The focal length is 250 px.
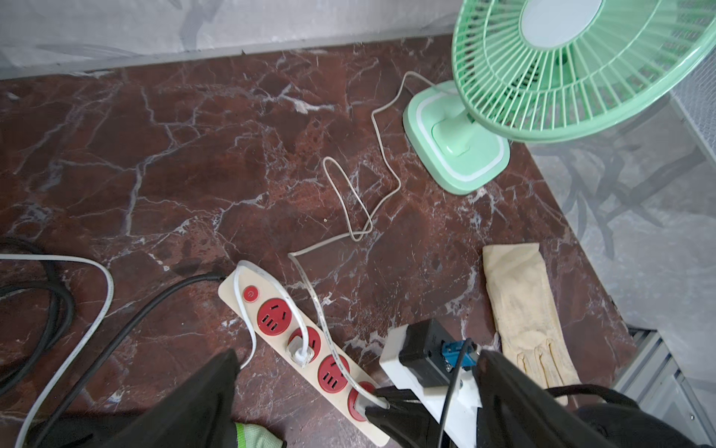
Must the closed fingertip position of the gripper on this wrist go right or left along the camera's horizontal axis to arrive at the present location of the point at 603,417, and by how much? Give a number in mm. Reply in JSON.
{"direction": "right", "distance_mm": 116}

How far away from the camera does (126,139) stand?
1.016 ft

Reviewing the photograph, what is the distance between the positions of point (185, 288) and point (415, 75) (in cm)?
50.4

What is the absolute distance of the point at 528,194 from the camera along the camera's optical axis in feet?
1.643

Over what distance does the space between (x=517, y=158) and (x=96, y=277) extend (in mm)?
682

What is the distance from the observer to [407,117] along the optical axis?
43.4 centimetres

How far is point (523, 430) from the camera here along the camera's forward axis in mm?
73

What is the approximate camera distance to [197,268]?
297mm

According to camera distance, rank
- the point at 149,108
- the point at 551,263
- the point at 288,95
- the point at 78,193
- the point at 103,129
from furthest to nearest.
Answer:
the point at 551,263, the point at 288,95, the point at 149,108, the point at 103,129, the point at 78,193

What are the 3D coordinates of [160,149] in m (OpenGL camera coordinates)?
(-0.249, 0.087, -0.319)

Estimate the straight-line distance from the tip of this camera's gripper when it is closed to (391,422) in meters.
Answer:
0.181

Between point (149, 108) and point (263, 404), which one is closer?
point (263, 404)

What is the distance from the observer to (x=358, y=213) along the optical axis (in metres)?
0.377

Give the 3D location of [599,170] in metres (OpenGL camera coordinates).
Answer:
(0.485, 0.098, -0.500)

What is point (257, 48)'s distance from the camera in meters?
0.402

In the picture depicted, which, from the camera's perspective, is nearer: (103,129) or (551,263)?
(103,129)

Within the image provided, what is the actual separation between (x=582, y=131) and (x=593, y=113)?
0.054 feet

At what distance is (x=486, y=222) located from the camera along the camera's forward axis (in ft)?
1.469

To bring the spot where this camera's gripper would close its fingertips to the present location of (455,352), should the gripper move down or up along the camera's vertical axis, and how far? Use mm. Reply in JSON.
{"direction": "down", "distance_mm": 32}

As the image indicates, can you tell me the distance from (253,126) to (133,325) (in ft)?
0.866

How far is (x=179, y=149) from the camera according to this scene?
0.326 metres

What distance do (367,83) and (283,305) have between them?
1.231ft

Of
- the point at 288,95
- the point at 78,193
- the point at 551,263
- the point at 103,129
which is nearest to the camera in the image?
the point at 78,193

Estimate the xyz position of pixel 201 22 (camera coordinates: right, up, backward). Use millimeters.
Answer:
(-223, 270, -361)

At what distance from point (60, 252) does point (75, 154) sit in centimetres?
10.8

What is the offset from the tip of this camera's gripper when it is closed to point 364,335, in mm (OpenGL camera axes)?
(10, -89, -238)
